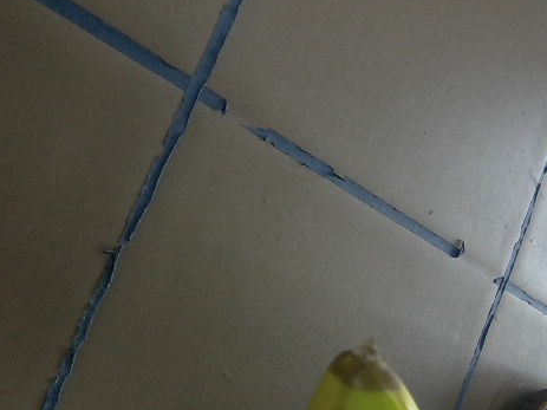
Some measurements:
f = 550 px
> Quick one: point column 134, row 175 or point column 345, row 333, which is farther out from the camera?
Point column 345, row 333.
